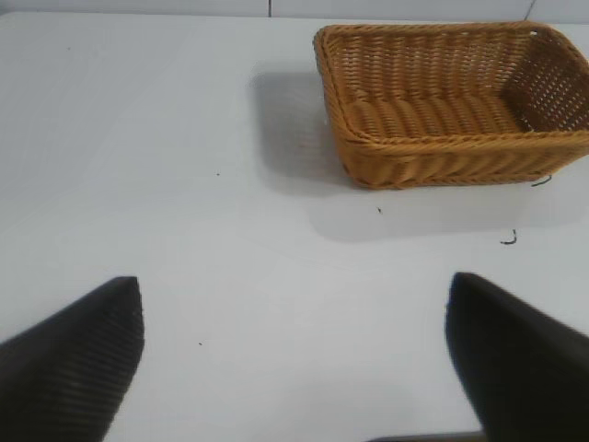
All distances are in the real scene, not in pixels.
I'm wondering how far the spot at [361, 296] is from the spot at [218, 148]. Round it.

That's roughly 0.22m.

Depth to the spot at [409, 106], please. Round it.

That's 0.54m.

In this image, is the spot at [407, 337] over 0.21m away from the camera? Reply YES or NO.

YES

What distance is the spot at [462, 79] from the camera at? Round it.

Approximately 0.55m.

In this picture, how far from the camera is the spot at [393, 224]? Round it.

Around 0.45m.

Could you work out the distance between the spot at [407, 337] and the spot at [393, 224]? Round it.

Somewhere around 0.11m.

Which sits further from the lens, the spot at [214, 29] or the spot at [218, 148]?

Looks like the spot at [214, 29].

